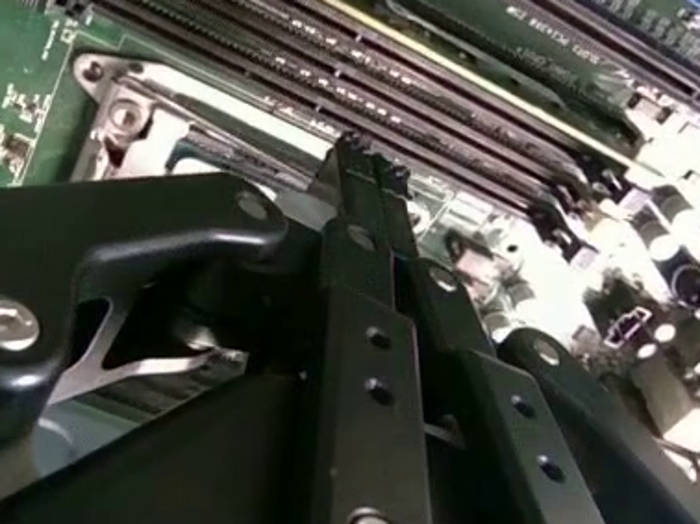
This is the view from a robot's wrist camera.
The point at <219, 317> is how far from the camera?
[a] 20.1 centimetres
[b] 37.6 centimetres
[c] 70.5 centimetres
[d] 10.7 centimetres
d
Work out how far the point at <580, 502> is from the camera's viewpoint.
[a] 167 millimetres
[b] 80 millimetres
b
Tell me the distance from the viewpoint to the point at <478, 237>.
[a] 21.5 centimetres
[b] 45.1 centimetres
a
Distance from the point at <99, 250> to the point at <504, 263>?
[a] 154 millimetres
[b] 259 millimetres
a
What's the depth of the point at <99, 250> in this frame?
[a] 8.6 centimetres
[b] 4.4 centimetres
a
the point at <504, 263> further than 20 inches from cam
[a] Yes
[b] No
b
